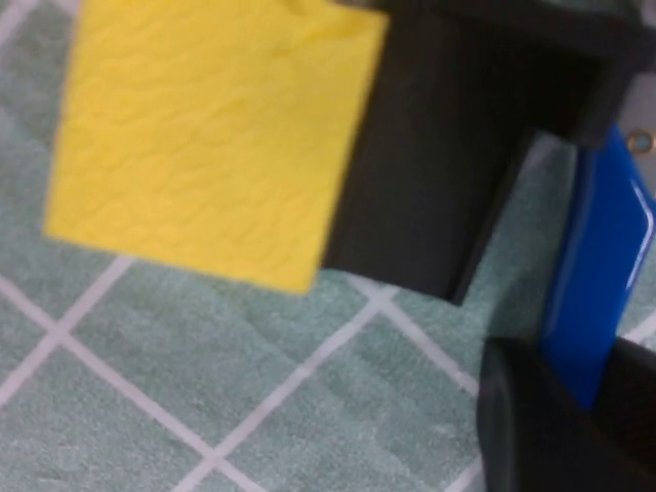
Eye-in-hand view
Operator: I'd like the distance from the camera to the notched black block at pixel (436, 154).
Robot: ~103 millimetres
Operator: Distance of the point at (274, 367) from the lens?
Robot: ~131 millimetres
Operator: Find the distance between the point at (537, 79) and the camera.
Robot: ~103 millimetres
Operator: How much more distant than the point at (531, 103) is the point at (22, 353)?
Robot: ~32 millimetres
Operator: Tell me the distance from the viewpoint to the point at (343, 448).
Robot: ~136 millimetres
